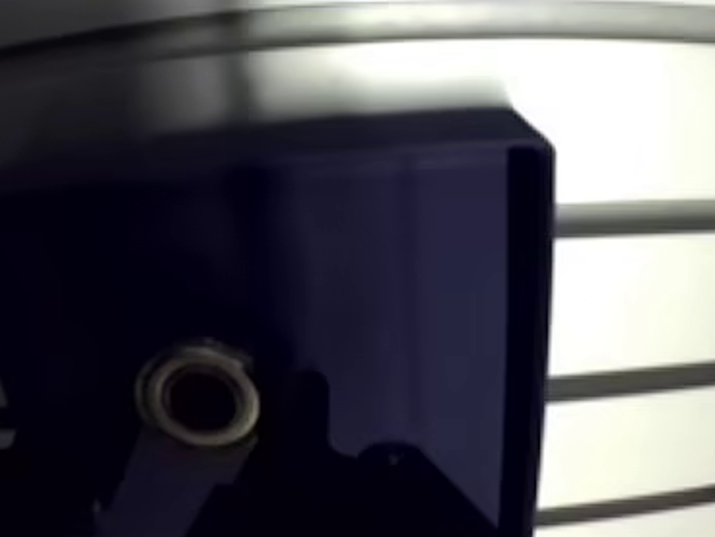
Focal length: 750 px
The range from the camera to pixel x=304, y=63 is 16.1 cm.
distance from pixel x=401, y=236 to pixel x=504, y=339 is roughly 3.9 cm
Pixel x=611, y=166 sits 17.4 cm from the camera.
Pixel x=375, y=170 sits 16.3 cm from the camera.
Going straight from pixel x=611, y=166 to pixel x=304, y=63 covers 7.7 cm.
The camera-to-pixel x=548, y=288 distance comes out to 15.3 cm.
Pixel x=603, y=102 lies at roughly 16.7 cm from the camera.
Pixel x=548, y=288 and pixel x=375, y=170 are 4.5 cm apart.
